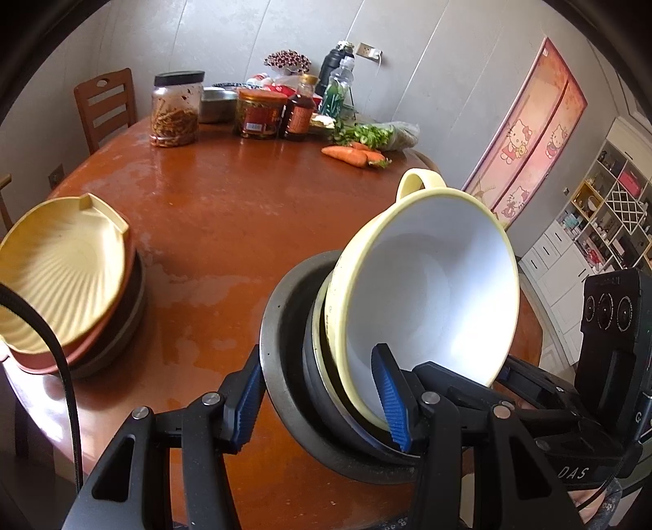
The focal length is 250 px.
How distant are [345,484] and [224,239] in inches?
9.34

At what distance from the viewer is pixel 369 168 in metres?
0.482

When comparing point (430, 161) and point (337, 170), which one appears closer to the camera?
point (337, 170)

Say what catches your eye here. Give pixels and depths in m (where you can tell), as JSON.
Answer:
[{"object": "wooden chair", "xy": [106, 102]}, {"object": "black cable", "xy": [61, 367]}, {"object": "brown table", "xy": [228, 212], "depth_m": 0.261}, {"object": "yellow bowl", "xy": [428, 294], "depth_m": 0.146}, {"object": "cream scalloped plate", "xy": [61, 277]}, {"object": "wide steel bowl", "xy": [281, 326], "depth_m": 0.113}]

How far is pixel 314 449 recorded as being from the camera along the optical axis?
8.8 centimetres

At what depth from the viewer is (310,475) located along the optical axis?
12.7cm

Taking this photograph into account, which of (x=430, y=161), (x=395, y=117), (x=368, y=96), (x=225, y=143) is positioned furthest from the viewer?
(x=395, y=117)

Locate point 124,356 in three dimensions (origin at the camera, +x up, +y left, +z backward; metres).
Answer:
(-0.052, 0.144, -0.133)

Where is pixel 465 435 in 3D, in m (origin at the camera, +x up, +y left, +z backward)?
(-0.049, -0.046, -0.061)

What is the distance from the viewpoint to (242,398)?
0.252 ft

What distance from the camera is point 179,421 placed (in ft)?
0.210

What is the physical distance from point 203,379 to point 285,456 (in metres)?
0.074

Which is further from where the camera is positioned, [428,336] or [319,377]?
[428,336]

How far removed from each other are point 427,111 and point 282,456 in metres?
1.567

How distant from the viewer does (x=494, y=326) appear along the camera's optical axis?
0.122 metres

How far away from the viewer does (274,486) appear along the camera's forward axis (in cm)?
11.6

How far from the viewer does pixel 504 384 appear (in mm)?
143

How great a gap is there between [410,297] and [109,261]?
208 mm
